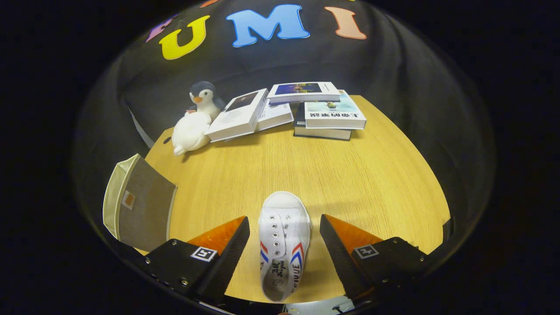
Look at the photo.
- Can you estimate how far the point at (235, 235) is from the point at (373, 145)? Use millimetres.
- 399 mm
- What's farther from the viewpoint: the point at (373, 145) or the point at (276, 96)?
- the point at (276, 96)
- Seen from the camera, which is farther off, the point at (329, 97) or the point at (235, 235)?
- the point at (329, 97)
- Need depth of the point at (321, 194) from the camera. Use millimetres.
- 285 mm
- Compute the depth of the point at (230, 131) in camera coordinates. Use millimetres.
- 378 mm
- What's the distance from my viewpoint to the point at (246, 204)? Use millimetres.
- 298 mm
